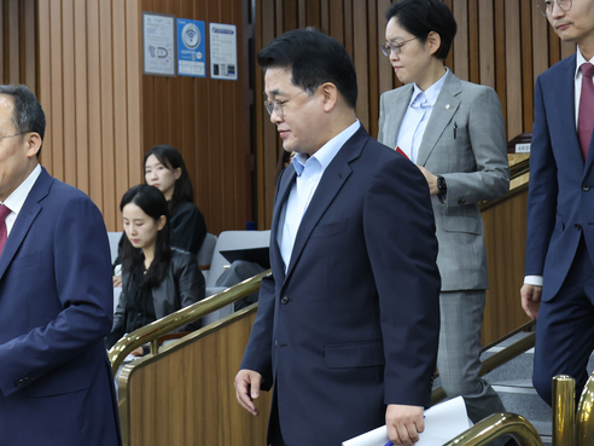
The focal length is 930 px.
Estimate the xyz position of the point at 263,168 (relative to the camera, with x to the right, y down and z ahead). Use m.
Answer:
(-0.28, -0.46, 7.93)

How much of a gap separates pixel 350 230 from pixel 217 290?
2660 millimetres

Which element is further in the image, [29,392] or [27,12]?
[27,12]

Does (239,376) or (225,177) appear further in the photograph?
(225,177)

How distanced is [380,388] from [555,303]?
2.91ft

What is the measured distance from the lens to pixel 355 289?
1815mm

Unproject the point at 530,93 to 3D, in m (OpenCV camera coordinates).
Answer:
(1.71, -0.95, 6.86)

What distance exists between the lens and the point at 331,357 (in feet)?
5.93

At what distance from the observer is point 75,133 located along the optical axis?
6297 mm

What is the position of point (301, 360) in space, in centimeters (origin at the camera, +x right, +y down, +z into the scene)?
(1, 27, 185)

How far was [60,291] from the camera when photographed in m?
2.00

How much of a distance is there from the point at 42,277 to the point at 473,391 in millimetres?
1436

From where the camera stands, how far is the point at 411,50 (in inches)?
111

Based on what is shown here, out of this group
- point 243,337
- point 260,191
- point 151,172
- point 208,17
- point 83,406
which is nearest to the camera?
point 83,406

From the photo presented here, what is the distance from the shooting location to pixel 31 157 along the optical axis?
7.00 feet

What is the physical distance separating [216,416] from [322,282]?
1613 millimetres

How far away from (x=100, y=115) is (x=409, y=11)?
3.76 meters

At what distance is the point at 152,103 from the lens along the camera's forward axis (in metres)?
6.05

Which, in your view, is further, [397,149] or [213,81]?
[213,81]

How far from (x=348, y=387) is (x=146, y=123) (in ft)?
14.6

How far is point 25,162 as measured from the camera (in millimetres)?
2115

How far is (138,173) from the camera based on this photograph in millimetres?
6047

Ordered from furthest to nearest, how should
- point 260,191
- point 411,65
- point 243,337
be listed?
1. point 260,191
2. point 243,337
3. point 411,65
